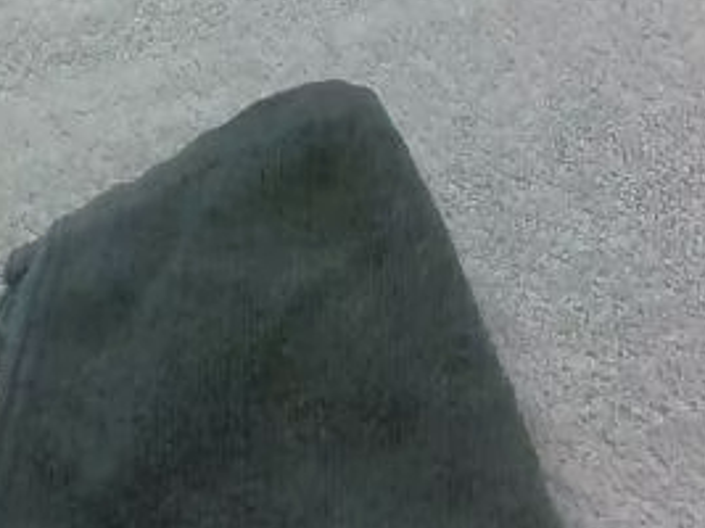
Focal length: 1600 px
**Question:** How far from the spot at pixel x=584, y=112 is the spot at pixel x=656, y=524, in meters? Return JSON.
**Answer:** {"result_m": 0.101}

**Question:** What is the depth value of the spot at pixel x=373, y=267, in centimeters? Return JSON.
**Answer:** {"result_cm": 29.0}

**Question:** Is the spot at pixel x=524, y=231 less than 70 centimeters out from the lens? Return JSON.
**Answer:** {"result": true}

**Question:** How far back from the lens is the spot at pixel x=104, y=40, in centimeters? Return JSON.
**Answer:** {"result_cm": 38.5}

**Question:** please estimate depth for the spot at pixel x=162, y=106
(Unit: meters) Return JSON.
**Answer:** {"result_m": 0.369}

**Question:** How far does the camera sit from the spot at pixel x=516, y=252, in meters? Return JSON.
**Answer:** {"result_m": 0.329}

